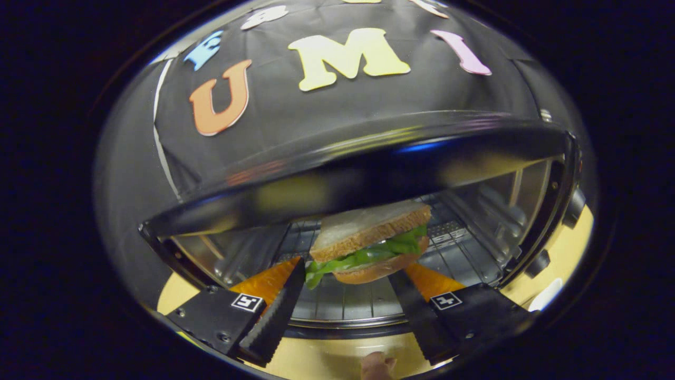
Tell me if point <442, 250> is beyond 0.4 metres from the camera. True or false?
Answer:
False
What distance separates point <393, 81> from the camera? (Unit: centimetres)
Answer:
39.3 centimetres
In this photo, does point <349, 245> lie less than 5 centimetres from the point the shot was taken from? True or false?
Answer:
False
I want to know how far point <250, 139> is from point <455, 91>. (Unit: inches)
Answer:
28.0 inches
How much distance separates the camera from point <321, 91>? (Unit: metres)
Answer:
0.417 metres
